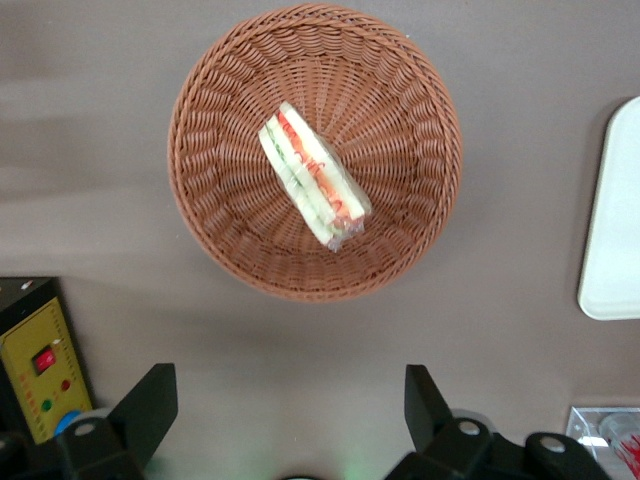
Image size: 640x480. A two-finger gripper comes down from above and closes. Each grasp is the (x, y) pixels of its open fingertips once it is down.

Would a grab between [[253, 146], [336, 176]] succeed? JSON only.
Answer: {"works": false, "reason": "finger_hits_object"}

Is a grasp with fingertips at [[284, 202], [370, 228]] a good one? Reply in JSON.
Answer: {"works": true}

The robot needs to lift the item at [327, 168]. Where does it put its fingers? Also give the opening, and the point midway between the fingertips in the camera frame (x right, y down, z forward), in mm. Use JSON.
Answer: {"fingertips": [[288, 223], [362, 166]], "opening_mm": 85, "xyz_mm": [1, -44, 348]}

